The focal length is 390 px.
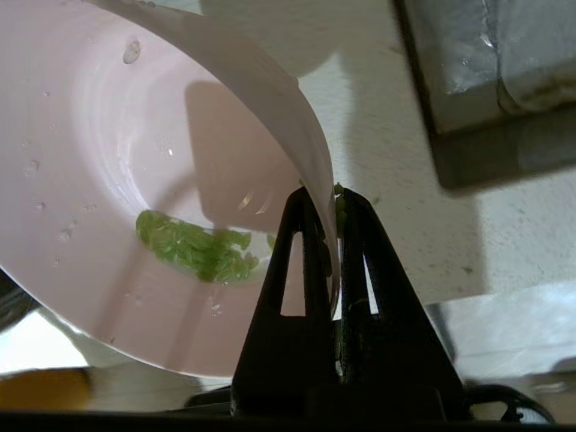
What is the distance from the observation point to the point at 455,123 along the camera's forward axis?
0.333 metres

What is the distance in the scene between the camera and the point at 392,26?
0.993ft

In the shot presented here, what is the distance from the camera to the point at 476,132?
0.331 metres

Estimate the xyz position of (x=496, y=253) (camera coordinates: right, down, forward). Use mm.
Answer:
(184, 33, 339)

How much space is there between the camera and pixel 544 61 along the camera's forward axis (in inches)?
11.97

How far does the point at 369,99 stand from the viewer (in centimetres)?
32.2

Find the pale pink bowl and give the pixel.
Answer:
(55, 179)

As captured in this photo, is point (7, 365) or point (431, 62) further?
point (7, 365)

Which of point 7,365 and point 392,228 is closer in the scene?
point 392,228

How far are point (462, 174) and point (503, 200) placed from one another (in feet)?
0.133

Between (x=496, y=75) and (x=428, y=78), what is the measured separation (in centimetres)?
5.4

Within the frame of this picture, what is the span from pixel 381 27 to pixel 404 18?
0.031m

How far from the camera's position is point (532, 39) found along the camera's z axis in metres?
0.301

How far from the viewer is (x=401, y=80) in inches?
12.29

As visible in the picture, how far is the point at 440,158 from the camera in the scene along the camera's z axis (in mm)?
341

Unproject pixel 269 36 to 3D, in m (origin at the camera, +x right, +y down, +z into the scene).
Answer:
(-0.016, -0.151, 0.328)

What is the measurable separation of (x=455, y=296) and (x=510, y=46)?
0.215 m
